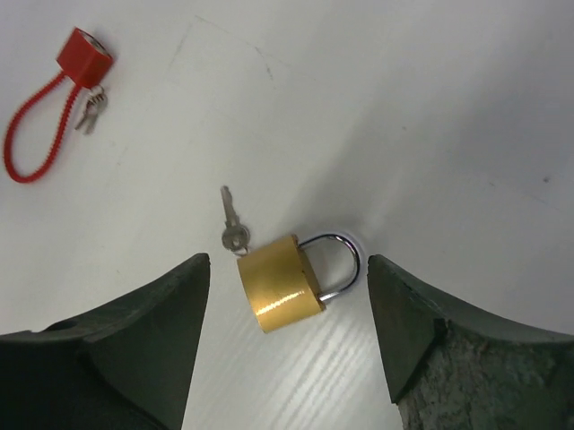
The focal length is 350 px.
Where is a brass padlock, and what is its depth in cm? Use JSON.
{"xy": [283, 293], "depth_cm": 19.9}
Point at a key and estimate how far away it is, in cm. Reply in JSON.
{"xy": [236, 236], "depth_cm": 22.8}
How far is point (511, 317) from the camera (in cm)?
17.6
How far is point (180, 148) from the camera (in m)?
0.246
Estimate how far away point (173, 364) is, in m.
0.103
